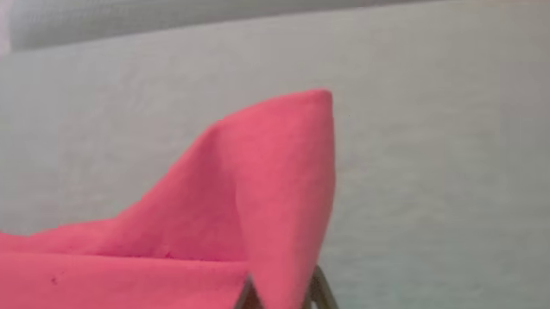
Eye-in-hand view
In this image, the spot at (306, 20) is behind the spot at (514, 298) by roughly 17.0 centimetres.
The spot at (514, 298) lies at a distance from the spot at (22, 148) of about 25.7 centimetres.
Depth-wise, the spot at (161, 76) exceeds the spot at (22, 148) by 4.0 centimetres.
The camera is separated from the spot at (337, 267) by 17.0 centimetres.
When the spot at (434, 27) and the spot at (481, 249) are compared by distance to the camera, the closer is the spot at (481, 249).
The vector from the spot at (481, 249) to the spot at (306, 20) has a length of 21.3 centimetres.
